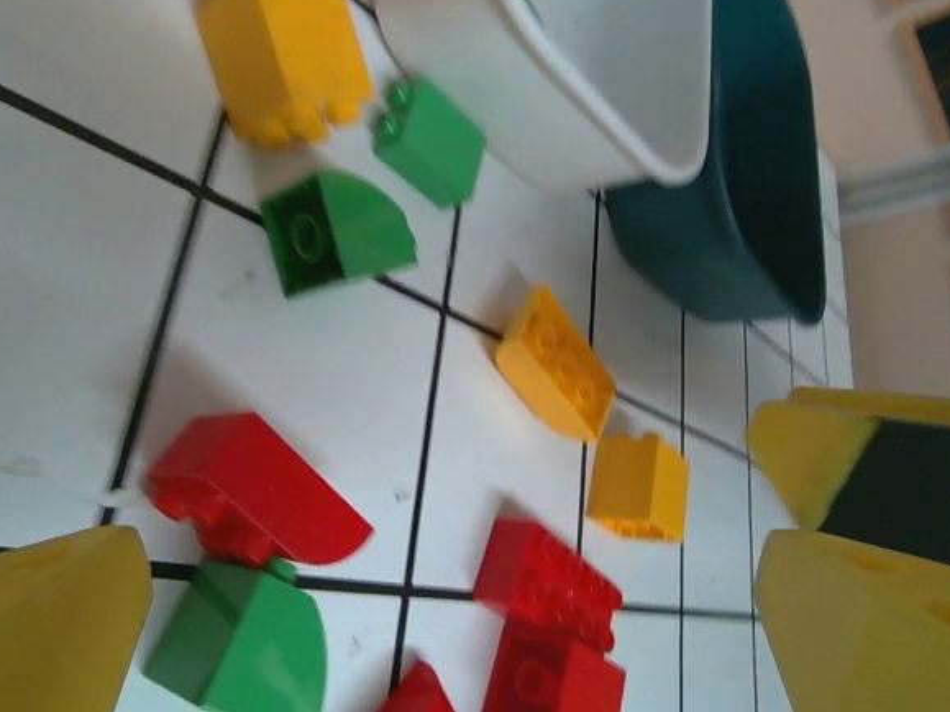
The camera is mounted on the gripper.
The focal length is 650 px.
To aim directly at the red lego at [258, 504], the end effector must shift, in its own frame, down.
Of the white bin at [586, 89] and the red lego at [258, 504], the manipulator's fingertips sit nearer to the red lego.
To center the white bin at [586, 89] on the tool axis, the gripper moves 5 cm to the right and 5 cm up.
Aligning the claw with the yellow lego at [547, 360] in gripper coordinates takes 4 cm to the right and 5 cm down.
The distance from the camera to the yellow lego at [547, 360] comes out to 25 cm.
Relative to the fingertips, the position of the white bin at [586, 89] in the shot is higher.
